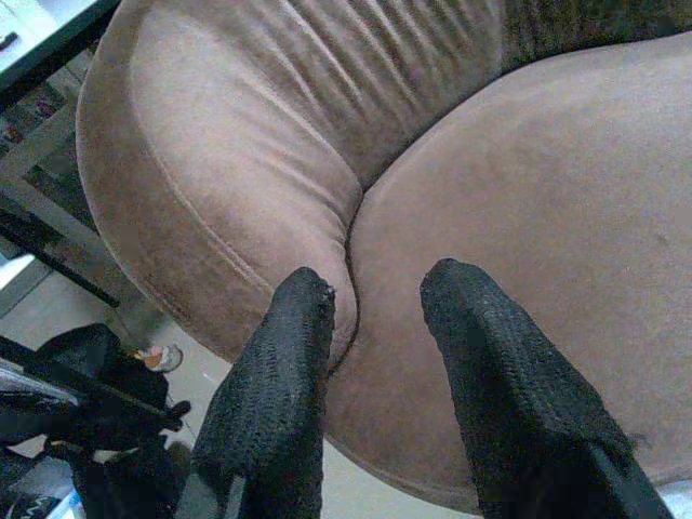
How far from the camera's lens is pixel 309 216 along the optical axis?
1.685 feet

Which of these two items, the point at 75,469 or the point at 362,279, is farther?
the point at 75,469

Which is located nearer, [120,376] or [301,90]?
[301,90]

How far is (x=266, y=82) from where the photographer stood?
1.758 ft

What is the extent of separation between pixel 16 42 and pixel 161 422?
2.588 ft

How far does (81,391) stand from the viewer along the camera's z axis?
0.894 m

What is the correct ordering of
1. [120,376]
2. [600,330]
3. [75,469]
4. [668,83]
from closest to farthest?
[600,330]
[668,83]
[75,469]
[120,376]

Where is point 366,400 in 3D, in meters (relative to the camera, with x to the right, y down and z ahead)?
(0.018, 0.150, 0.469)

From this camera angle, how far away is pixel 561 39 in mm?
660

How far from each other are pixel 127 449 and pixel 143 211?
826 millimetres

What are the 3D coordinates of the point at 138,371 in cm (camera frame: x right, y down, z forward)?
(-51.1, 27.4, 107.5)

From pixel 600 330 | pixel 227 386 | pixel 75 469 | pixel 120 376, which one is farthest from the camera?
pixel 120 376

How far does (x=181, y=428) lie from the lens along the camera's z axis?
1041mm

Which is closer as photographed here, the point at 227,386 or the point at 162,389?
the point at 227,386

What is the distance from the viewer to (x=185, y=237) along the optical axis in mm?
388

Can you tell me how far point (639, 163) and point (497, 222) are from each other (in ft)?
0.498

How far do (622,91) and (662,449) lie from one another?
42.1 centimetres

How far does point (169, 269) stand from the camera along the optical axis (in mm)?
386

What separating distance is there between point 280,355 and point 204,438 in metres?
0.017

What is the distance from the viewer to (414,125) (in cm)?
66.6

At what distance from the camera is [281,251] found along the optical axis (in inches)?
17.04

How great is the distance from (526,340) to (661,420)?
37.1 cm

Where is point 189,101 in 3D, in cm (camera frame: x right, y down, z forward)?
(-16.6, -16.5, 46.2)
